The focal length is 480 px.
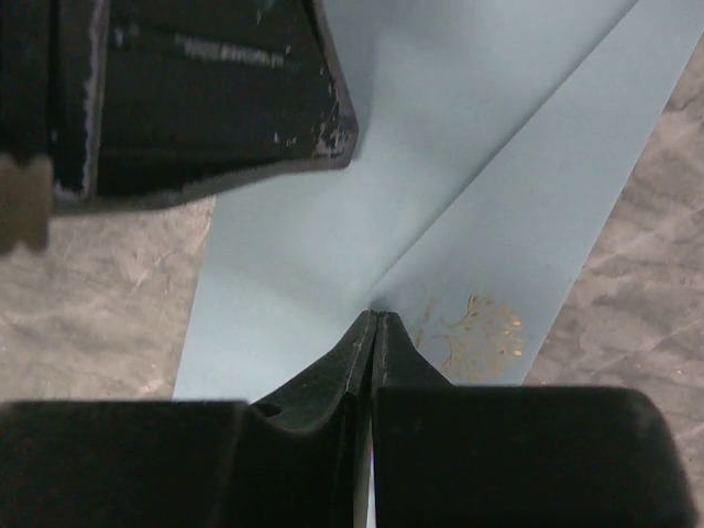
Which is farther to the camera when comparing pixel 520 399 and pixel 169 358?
pixel 169 358

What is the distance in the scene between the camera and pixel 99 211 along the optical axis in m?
0.07

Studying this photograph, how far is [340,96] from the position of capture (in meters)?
0.12

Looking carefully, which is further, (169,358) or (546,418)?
(169,358)

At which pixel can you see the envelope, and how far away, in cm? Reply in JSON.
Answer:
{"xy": [451, 165], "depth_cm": 13.4}

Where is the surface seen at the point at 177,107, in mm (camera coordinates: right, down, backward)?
(-27, -25, -78)

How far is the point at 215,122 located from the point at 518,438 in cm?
7.5

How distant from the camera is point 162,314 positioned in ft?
0.54

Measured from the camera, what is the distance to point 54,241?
6.26 inches

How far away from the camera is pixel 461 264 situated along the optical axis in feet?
0.47

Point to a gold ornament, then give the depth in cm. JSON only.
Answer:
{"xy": [479, 330], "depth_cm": 15.0}

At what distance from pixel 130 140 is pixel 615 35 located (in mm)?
117

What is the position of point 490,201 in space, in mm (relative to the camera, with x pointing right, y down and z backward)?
(40, -18, -135)

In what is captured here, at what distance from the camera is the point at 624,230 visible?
135mm

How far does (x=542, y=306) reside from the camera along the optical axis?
0.14 m

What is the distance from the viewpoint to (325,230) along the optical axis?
0.14 meters

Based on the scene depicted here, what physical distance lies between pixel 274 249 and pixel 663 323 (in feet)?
0.41

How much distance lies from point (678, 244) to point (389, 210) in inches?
3.46

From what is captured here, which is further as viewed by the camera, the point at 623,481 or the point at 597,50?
the point at 597,50
